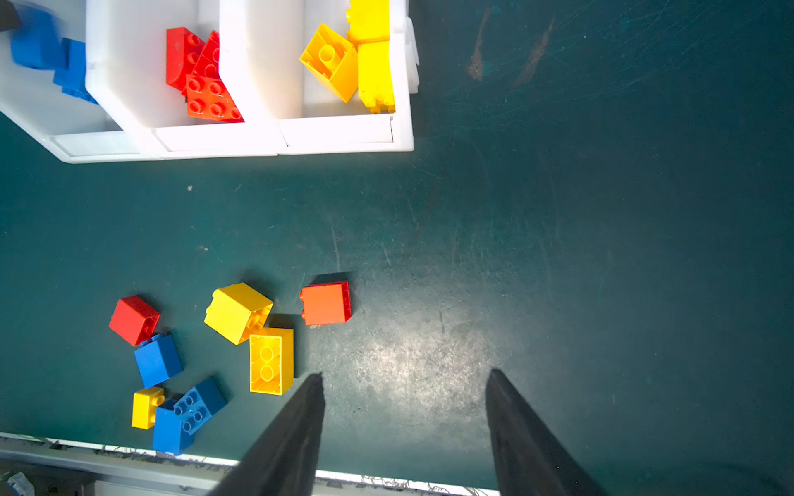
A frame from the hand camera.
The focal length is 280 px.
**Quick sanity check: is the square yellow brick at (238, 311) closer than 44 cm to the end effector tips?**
yes

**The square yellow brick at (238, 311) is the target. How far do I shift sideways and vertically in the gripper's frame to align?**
left: 13.8 cm / down: 8.1 cm

